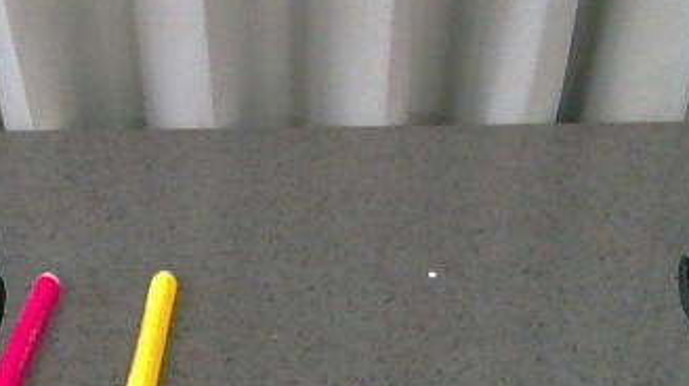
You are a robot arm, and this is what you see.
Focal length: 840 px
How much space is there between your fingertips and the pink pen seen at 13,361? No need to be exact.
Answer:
about 0.39 m
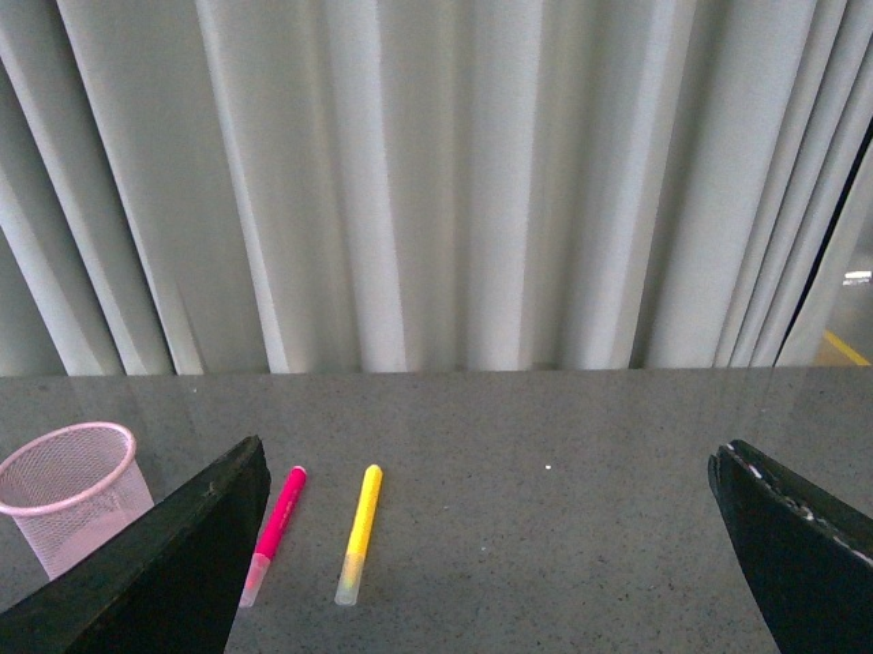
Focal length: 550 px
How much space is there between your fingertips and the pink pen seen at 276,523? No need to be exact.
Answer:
about 0.39 m
